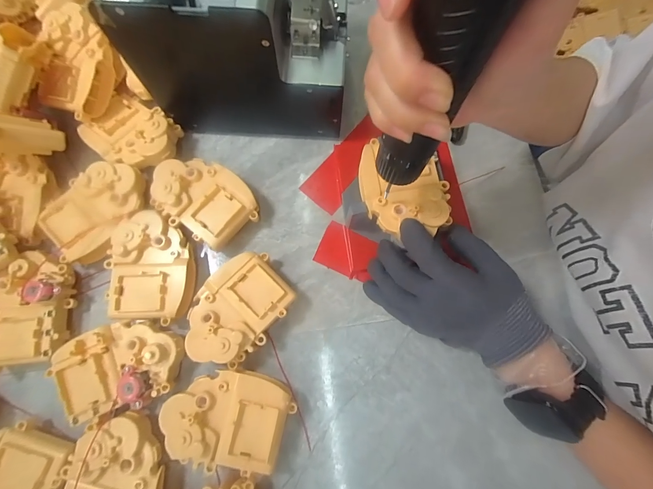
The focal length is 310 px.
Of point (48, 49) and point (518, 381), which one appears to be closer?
point (518, 381)

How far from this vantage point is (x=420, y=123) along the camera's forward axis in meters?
0.148

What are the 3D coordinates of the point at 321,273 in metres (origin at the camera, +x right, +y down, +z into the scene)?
(-0.005, 0.029, 0.311)

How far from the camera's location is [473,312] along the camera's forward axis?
0.247m

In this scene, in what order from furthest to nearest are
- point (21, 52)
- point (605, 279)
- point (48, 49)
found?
point (48, 49), point (21, 52), point (605, 279)

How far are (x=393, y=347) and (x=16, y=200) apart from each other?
0.385 meters

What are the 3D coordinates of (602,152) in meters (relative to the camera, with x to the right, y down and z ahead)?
(0.222, -0.074, 0.250)

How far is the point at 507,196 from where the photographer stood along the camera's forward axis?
0.332 meters

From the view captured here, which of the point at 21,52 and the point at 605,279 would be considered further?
the point at 21,52

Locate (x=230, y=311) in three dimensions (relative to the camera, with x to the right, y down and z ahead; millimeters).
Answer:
(-85, 59, 274)

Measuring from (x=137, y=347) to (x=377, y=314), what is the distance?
8.43 inches

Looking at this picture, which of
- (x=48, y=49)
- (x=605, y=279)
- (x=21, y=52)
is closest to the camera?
(x=605, y=279)

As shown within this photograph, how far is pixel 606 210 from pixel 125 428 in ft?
1.368

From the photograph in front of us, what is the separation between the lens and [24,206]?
296 millimetres

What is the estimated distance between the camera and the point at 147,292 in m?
0.278

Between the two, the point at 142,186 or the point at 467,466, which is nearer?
the point at 467,466

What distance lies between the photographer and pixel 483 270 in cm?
25.6

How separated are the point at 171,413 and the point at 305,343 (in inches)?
4.73

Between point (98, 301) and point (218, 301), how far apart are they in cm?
13.1

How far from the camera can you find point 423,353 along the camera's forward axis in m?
0.294

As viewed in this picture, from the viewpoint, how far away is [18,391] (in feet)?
0.929

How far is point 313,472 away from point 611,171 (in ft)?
1.131

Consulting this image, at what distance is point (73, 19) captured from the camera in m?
0.296
